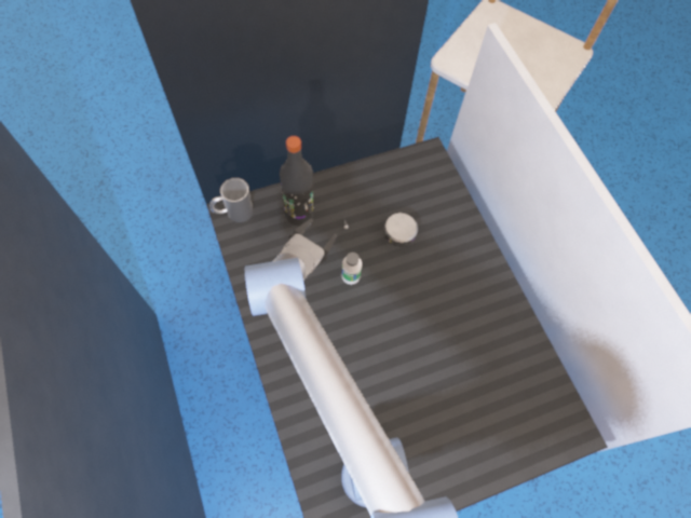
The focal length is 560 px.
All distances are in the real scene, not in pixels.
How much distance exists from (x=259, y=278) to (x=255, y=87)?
688mm

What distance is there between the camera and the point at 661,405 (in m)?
1.098

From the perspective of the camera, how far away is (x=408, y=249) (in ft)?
4.678

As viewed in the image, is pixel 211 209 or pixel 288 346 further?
pixel 211 209

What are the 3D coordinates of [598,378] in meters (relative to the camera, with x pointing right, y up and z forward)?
(0.581, -0.274, 1.283)

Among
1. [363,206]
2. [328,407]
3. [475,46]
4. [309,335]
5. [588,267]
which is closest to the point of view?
[328,407]

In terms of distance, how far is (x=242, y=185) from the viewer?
1397mm

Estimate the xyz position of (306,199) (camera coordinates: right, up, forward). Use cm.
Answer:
(-9.4, 14.4, 133.9)

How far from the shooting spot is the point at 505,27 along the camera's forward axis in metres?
1.979

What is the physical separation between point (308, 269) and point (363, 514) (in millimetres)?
527

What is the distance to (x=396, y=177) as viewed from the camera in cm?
152.0

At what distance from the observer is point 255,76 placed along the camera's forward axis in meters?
1.421

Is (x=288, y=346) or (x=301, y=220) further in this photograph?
(x=301, y=220)

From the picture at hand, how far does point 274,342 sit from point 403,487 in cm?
65.4

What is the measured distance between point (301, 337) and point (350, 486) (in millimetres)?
438

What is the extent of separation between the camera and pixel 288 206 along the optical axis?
1371 mm

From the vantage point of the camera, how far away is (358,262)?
1313 millimetres
